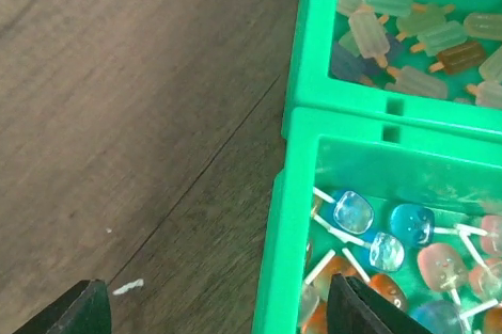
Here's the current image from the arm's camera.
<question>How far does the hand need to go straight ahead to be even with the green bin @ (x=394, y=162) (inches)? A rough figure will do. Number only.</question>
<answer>3</answer>
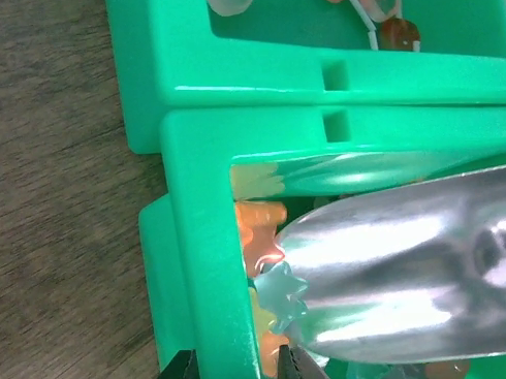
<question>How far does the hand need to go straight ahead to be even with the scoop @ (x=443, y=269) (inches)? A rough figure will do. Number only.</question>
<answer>2</answer>
